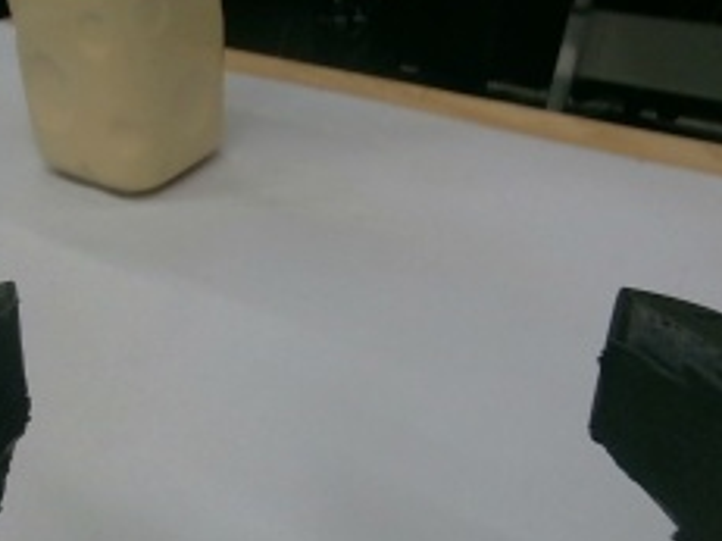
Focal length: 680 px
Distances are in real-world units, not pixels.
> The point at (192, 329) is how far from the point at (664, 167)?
28.1 centimetres
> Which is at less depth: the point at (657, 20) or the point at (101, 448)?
the point at (101, 448)
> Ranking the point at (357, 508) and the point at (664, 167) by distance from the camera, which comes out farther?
the point at (664, 167)
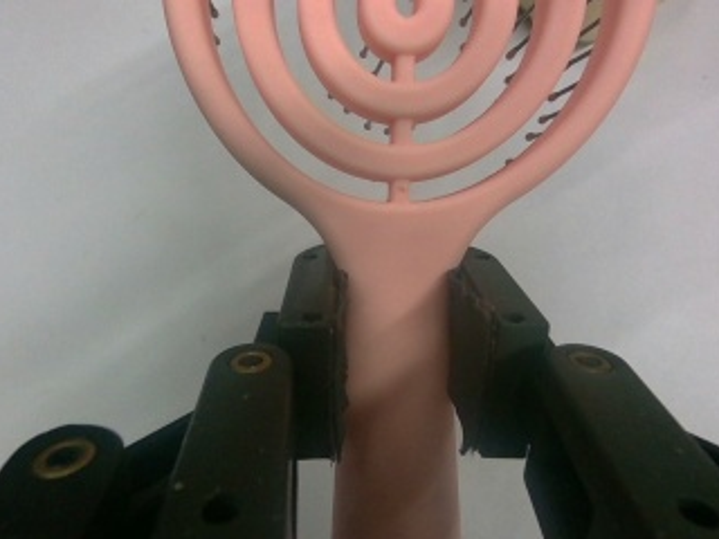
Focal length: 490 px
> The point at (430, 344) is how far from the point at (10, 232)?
20.4 centimetres
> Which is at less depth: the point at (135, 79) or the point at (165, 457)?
the point at (165, 457)
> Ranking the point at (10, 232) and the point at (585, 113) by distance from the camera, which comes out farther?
the point at (10, 232)
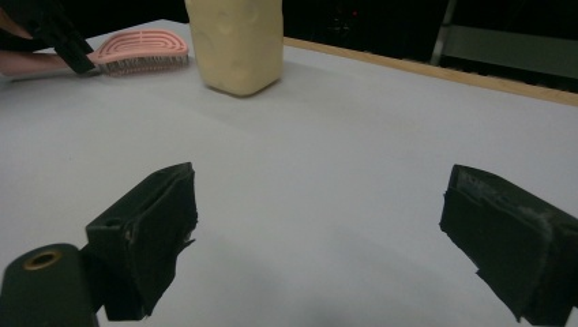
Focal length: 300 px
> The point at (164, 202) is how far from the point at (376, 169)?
19.6 centimetres
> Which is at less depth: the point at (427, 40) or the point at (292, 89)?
the point at (292, 89)
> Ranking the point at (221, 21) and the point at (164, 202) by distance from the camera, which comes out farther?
the point at (221, 21)
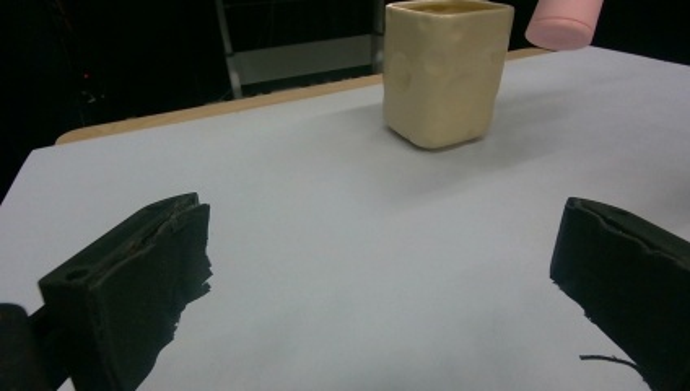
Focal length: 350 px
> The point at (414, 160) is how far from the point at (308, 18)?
160.4 centimetres
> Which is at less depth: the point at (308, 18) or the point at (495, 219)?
the point at (495, 219)
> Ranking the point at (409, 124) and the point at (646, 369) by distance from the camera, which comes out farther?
the point at (409, 124)
